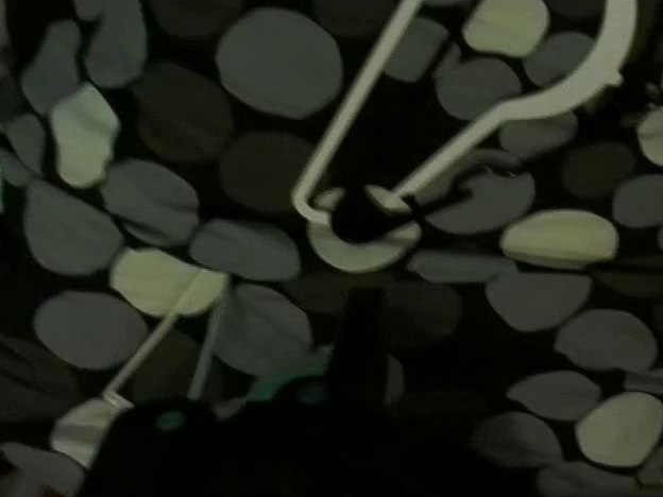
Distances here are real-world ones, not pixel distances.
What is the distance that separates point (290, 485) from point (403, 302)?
556 millimetres

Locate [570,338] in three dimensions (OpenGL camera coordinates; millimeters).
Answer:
(208, -79, -662)

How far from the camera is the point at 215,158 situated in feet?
1.966

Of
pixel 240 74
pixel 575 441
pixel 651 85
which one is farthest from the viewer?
pixel 575 441

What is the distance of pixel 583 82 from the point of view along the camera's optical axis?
1.646 feet

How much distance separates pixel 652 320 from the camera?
63.6cm

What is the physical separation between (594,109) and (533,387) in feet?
0.956

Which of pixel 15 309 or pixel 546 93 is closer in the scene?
pixel 546 93

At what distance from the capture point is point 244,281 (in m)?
0.669

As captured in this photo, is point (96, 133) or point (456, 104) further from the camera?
point (96, 133)

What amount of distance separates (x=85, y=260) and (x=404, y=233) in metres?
0.282

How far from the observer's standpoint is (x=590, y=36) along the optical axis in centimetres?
48.4

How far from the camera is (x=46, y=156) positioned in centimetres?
70.1

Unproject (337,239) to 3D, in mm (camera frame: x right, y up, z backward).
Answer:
(6, 7, -623)

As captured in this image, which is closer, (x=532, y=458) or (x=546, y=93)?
(x=546, y=93)

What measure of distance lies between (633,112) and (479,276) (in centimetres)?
18.7

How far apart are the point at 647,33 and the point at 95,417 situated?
2.038ft

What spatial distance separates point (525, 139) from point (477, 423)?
0.320 metres

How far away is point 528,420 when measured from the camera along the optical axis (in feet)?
2.390

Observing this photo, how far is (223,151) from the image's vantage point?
594mm

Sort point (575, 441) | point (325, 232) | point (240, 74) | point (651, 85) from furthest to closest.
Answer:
1. point (575, 441)
2. point (325, 232)
3. point (240, 74)
4. point (651, 85)

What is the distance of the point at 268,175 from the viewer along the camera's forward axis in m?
0.599

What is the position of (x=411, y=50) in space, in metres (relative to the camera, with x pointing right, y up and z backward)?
(0.053, 0.132, -0.513)
